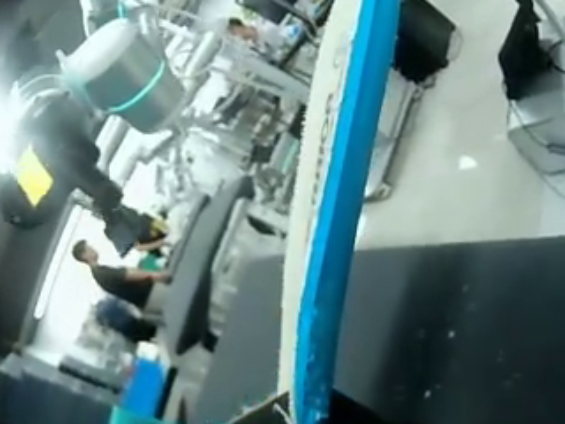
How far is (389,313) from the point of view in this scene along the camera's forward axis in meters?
0.286

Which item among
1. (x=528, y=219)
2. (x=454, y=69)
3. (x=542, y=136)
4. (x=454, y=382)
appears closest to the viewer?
(x=454, y=382)

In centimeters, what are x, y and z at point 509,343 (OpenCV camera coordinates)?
(12.8, 7.1, 17.2)

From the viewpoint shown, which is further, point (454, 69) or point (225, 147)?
point (225, 147)

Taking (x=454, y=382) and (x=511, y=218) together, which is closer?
(x=454, y=382)

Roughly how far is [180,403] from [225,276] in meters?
0.530

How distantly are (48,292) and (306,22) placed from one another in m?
4.372

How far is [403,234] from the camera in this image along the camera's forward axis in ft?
5.185

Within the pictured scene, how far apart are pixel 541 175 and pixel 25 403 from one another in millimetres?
2379

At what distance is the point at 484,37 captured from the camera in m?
1.584

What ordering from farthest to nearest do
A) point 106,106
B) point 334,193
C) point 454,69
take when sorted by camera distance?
point 454,69
point 106,106
point 334,193

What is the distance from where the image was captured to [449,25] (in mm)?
1869

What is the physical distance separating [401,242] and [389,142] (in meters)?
0.601

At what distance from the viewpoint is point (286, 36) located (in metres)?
2.309

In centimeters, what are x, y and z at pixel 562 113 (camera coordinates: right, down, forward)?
(62.9, -25.1, 66.1)

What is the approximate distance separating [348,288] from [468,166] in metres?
1.221

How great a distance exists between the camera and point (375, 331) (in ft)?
0.952

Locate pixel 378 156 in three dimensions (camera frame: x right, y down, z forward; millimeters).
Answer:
(507, -304, 1936)

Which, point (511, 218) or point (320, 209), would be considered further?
point (511, 218)

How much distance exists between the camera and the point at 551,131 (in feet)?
2.337

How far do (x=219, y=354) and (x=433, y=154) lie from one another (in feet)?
4.478

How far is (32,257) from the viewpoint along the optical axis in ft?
13.302

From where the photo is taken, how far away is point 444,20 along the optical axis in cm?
185.5
